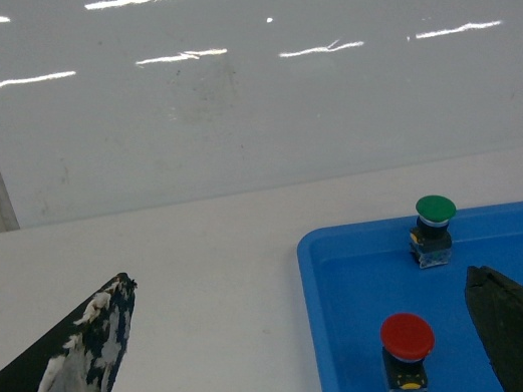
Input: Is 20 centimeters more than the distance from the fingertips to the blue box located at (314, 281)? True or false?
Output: false
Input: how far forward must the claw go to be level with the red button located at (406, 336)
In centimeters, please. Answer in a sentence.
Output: Measured along the approach axis, the fingertips are short of the red button located at (406, 336) by 12.3 centimeters.
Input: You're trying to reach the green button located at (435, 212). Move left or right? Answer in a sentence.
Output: With the gripper as reference, the green button located at (435, 212) sits to the right.
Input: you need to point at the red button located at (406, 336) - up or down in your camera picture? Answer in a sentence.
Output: To face the red button located at (406, 336) head-on, the arm should shift in its camera frame down.
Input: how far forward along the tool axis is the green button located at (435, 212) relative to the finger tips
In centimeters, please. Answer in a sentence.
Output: Looking down the gripper's axis, the fingertips are behind the green button located at (435, 212) by 25.7 centimeters.
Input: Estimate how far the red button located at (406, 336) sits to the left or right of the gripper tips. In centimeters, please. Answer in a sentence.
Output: Compared with the fingertips, the red button located at (406, 336) sits off to the side by 9.0 centimeters to the right.
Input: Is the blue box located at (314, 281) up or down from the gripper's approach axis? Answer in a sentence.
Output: For pointing at the blue box located at (314, 281), the required vertical shift in the gripper's frame is down.
